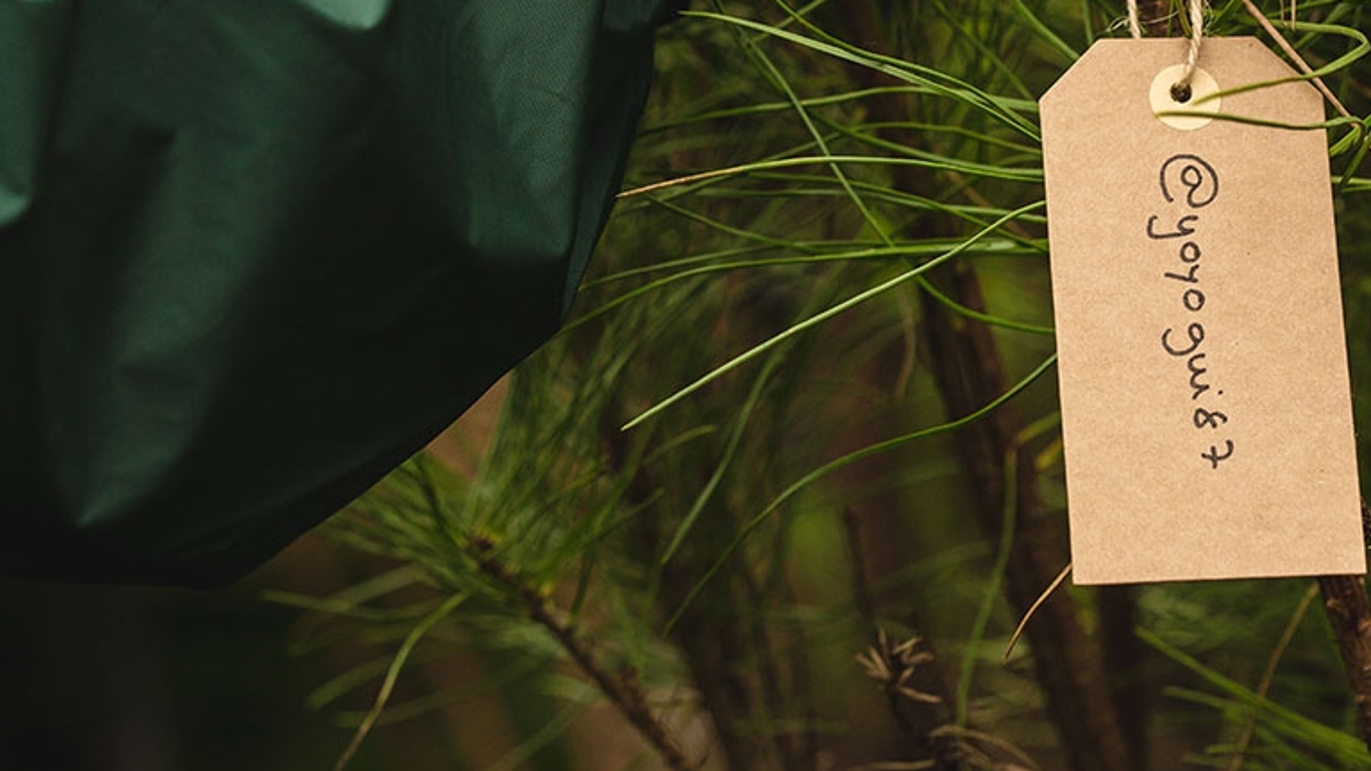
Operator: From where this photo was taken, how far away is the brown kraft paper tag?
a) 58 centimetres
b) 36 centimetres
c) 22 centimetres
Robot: a
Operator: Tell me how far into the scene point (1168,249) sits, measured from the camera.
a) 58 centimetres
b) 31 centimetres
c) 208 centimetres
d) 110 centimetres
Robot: a
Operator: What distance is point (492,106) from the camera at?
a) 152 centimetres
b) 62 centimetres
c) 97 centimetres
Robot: b
